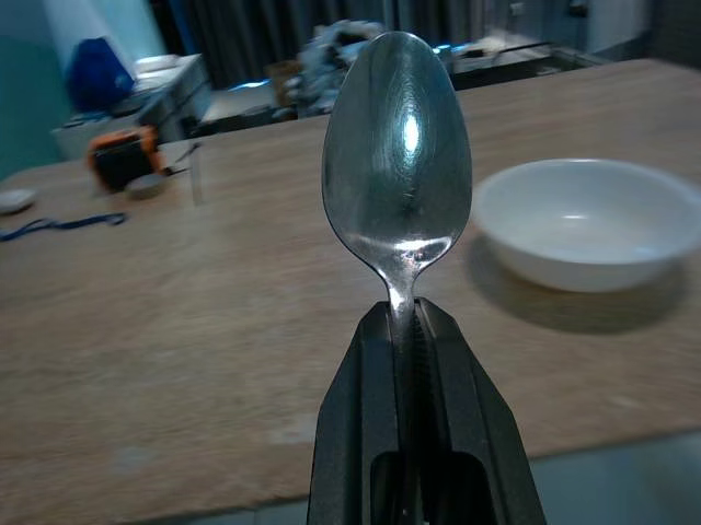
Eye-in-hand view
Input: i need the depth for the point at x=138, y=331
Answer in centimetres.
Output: 35.7 cm
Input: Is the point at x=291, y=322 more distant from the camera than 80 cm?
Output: No
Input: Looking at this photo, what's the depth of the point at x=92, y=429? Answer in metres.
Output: 0.275 m
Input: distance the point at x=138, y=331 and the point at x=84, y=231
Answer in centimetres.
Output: 23.8 cm
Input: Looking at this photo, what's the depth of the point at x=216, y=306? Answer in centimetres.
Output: 36.7 cm
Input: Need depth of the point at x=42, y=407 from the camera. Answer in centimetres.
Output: 29.9 cm
